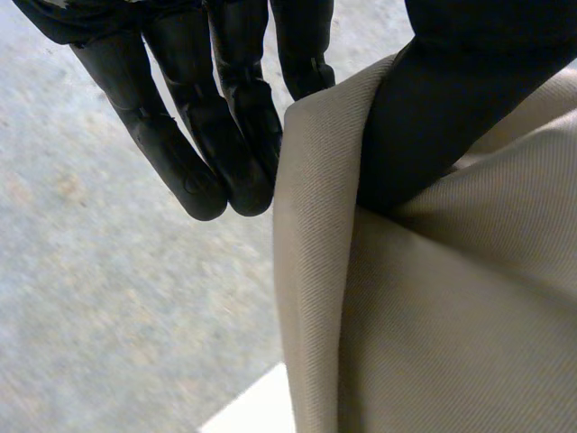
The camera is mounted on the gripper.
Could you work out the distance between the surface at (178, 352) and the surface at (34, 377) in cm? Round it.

20 cm

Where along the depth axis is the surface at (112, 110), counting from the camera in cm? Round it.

51 cm

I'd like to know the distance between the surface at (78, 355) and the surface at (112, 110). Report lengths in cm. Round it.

36 cm

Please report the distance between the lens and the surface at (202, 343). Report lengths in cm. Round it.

54 cm

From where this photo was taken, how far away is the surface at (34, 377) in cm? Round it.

49 cm

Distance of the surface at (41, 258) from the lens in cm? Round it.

50 cm

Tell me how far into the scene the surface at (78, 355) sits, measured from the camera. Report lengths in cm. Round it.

50 cm

